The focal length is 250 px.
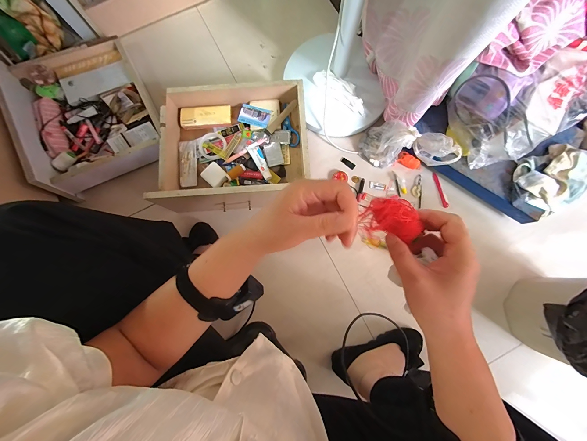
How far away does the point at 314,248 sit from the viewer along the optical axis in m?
0.686

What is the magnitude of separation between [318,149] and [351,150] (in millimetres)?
99

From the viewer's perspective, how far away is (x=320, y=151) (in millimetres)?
754

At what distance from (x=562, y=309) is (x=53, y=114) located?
4.300 ft

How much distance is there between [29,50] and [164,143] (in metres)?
0.575

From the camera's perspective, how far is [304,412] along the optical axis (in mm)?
342

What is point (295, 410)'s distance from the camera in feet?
1.085

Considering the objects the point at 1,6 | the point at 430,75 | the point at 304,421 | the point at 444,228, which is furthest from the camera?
the point at 1,6

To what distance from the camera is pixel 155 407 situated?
0.205m

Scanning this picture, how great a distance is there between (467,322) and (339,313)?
0.463 metres

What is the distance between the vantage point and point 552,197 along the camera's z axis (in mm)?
617

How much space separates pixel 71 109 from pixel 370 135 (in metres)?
0.863

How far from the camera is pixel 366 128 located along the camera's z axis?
2.420 ft

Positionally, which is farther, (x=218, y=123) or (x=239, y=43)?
(x=239, y=43)

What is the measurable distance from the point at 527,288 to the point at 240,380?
0.761 meters

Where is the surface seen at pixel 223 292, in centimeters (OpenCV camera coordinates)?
(-8.4, 8.7, 29.7)

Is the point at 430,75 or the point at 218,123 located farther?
the point at 218,123

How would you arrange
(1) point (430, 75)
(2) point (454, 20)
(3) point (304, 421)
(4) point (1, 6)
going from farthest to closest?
(4) point (1, 6), (1) point (430, 75), (2) point (454, 20), (3) point (304, 421)

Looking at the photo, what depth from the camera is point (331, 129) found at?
726mm

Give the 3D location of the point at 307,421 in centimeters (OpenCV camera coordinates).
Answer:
(1.9, 27.4, 33.7)

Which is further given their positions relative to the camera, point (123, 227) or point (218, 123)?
point (218, 123)

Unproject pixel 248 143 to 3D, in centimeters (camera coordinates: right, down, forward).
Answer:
(-12.5, -21.7, 69.5)

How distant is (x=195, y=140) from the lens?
2.291 ft
